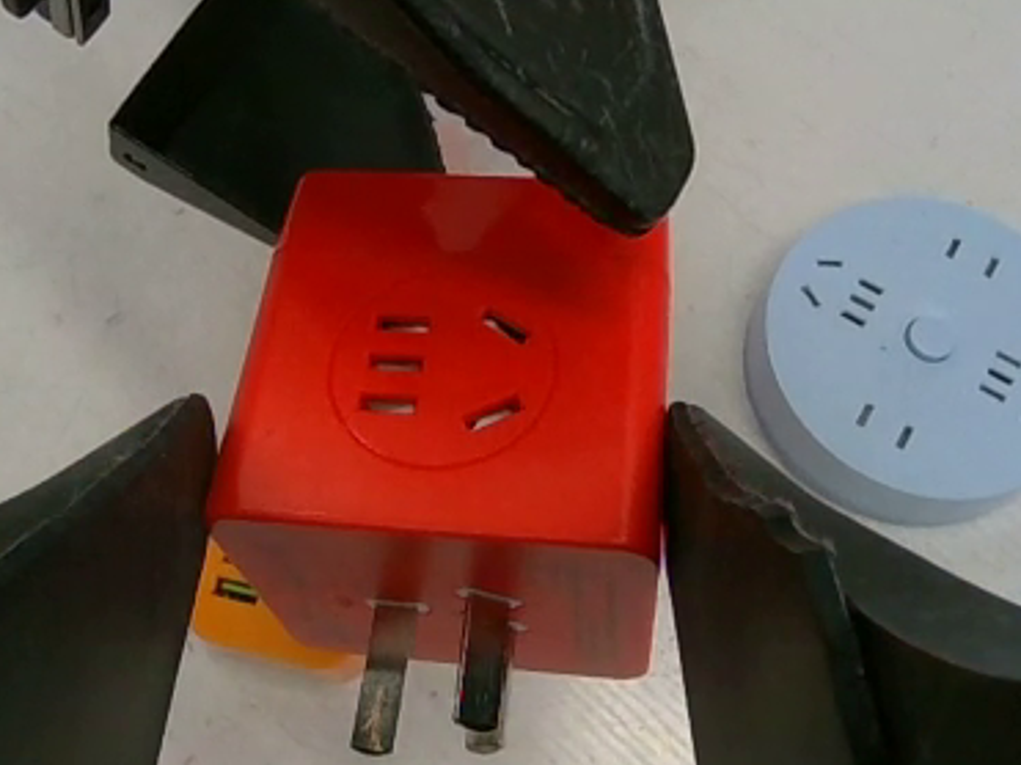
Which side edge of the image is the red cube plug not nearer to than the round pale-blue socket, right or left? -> right
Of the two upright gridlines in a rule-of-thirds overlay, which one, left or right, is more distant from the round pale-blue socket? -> left
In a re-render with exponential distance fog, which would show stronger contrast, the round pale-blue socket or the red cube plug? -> the red cube plug
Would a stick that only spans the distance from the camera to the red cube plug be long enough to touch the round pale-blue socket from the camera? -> no
